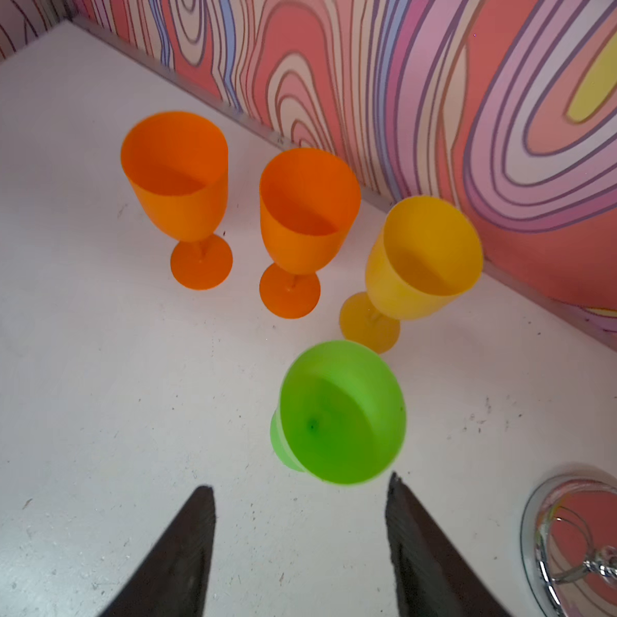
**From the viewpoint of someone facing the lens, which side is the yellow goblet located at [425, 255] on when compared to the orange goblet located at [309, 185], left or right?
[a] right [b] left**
[b] left

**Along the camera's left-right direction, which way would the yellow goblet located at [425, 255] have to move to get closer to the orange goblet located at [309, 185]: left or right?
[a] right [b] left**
[b] left

